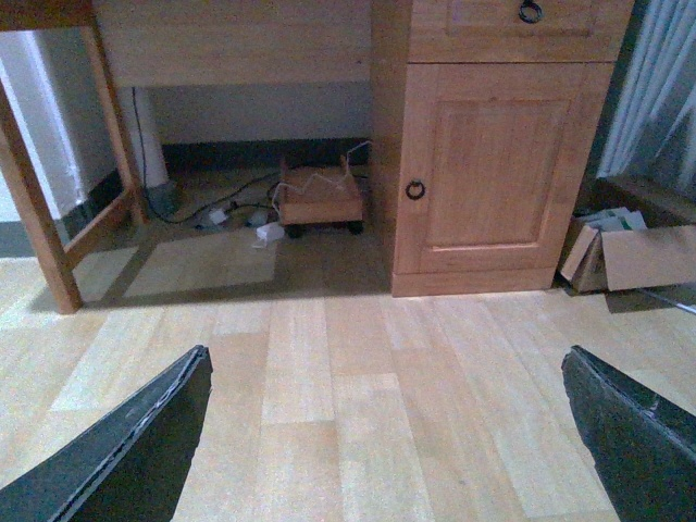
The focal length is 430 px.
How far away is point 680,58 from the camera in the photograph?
1.005 m

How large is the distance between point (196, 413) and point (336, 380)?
2.513ft

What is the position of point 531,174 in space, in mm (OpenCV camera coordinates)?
(402, -202, 948)

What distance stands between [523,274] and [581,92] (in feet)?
1.375

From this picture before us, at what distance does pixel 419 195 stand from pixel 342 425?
0.507m

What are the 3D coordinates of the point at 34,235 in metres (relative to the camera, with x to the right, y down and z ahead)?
(-0.672, -0.066, 0.918)

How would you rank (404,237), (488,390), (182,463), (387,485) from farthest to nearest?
(404,237), (488,390), (387,485), (182,463)

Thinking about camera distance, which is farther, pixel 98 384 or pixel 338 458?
pixel 98 384

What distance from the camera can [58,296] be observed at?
100.2cm

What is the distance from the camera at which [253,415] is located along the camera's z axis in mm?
760

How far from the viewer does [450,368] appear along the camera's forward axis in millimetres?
857

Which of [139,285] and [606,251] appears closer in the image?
[606,251]

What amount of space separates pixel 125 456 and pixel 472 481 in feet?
2.268

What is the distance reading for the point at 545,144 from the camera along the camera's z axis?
0.918 metres

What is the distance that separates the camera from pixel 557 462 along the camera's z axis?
674mm

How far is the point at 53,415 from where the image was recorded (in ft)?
2.482

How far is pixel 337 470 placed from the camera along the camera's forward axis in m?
0.669

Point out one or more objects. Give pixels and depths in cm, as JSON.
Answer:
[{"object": "cabinet door", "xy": [495, 173], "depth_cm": 94.1}]
